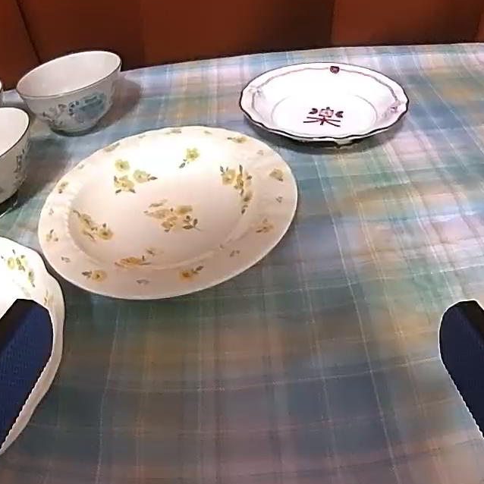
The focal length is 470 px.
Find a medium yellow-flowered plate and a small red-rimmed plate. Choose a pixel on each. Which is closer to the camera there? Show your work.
Medium yellow-flowered plate: pixel (171, 212), depth ~ 38.3 cm
Small red-rimmed plate: pixel (306, 102), depth ~ 51.7 cm
Compare the depths: 38.3 < 51.7
Closer: medium yellow-flowered plate
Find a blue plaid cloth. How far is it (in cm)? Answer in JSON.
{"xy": [263, 437], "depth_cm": 22.9}
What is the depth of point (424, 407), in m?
0.23
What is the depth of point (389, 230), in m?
0.35
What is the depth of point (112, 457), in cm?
22.0
